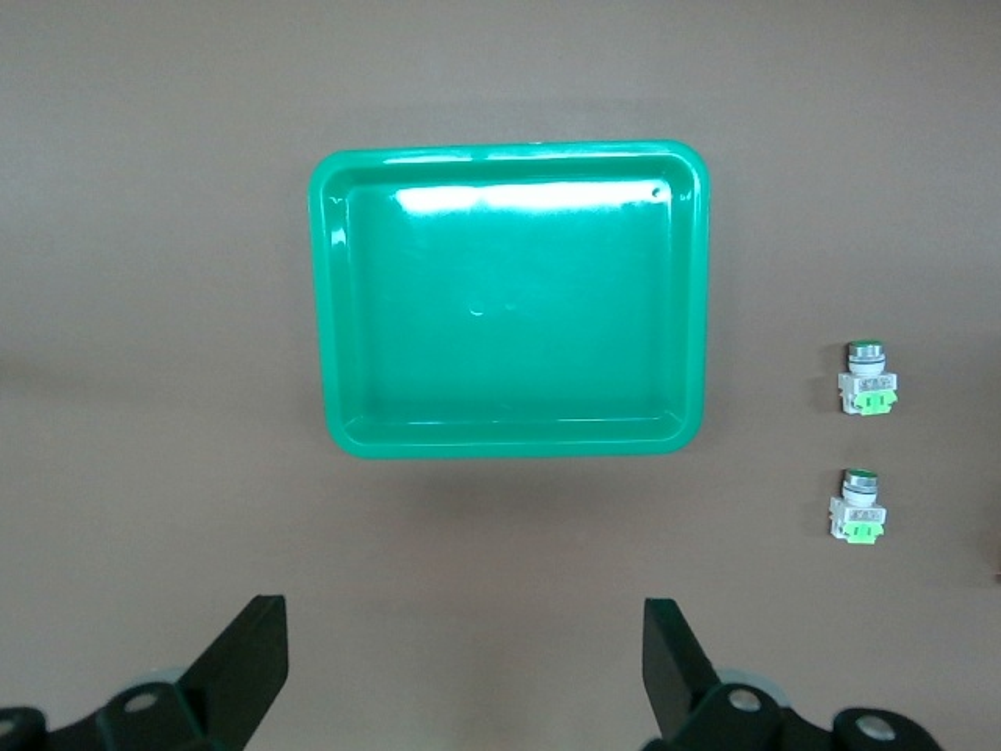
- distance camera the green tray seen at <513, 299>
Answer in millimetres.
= 541
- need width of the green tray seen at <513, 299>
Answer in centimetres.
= 33.1
